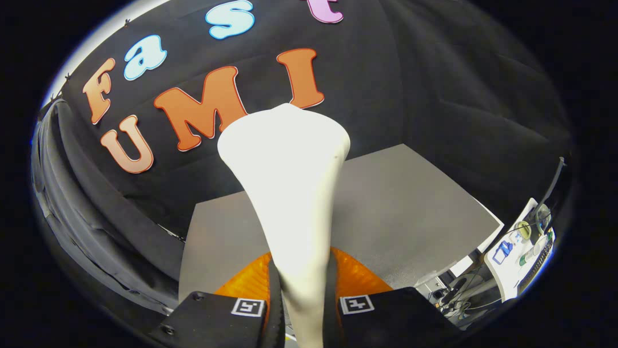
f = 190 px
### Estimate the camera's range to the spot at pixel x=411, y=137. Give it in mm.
Roughly 1100 millimeters

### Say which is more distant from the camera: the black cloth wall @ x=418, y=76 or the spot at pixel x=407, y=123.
The spot at pixel x=407, y=123

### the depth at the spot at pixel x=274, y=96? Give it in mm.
Roughly 773 millimeters

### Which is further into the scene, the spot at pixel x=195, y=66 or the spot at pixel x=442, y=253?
The spot at pixel x=195, y=66

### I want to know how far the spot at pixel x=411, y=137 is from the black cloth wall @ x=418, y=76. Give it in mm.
Roughly 474 millimeters

